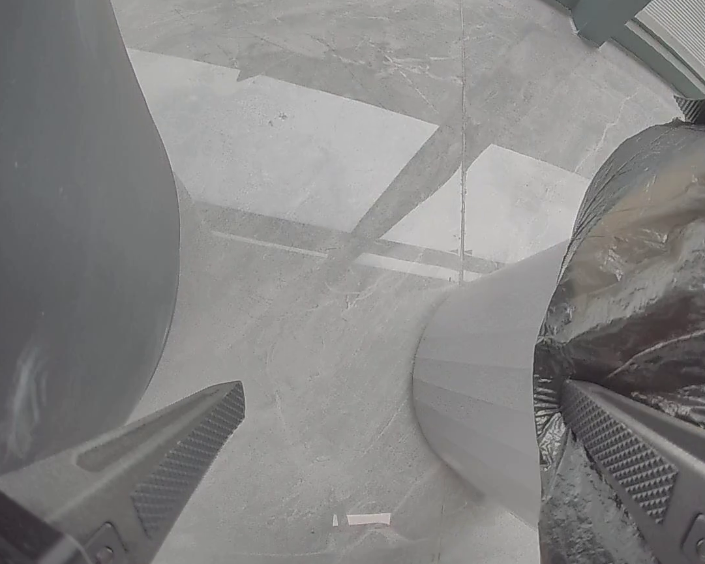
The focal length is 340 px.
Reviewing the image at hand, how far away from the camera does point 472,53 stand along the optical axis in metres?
0.37

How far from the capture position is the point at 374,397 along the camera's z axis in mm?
272

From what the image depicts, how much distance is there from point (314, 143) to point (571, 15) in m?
0.63

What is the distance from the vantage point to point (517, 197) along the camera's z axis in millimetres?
338

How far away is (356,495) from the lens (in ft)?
0.84

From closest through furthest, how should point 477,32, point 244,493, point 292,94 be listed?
1. point 244,493
2. point 292,94
3. point 477,32

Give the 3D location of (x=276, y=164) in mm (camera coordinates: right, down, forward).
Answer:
(-69, -100, 284)

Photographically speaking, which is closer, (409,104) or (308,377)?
(308,377)

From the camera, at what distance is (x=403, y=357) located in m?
0.28

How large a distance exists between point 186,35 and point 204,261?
245 millimetres

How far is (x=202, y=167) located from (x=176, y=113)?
6.3 centimetres

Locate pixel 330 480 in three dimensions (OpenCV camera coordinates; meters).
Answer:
(-0.020, 0.156, 0.254)

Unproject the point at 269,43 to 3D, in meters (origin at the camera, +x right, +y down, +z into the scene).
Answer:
(-0.097, -0.247, 0.301)

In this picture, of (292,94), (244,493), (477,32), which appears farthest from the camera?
(477,32)

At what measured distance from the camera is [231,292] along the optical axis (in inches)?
10.26

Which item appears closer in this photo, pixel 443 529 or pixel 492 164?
pixel 443 529

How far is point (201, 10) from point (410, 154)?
28.9 cm

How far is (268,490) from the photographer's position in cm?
24.3

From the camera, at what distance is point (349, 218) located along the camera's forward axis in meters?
0.29

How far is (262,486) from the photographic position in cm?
24.3

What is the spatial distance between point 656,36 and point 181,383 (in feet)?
3.56

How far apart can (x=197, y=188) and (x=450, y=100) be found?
11.25 inches
